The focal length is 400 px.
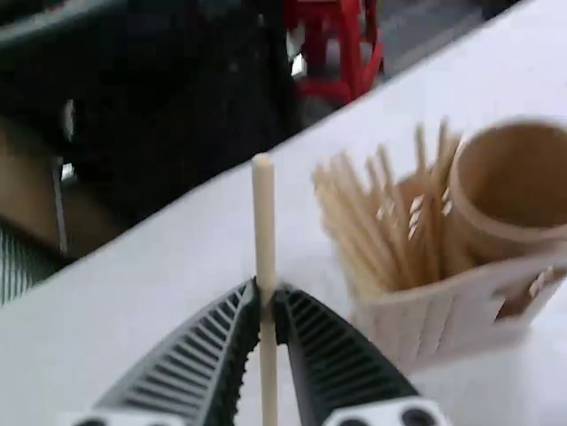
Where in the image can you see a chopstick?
[262,204]

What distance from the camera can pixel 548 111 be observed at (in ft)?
1.343

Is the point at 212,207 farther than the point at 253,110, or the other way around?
the point at 253,110

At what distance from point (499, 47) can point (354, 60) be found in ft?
2.897

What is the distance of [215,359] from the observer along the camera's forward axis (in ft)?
0.314

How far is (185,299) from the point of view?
1.398 ft

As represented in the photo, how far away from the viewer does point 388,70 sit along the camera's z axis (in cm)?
162.1

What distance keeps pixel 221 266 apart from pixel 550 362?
1.010ft

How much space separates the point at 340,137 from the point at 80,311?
36.3 centimetres

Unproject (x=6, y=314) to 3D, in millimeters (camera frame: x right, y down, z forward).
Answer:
(-340, 122, 490)

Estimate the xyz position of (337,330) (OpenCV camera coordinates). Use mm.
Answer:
(14, 30, 105)

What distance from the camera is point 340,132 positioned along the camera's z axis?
47.9cm

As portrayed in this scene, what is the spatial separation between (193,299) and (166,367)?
13.56 inches

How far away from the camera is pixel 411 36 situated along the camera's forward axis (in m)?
1.684

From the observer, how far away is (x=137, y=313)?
435 millimetres

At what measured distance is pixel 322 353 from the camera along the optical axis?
98 mm

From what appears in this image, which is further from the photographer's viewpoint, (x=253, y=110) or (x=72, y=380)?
(x=253, y=110)

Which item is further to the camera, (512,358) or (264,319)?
(512,358)
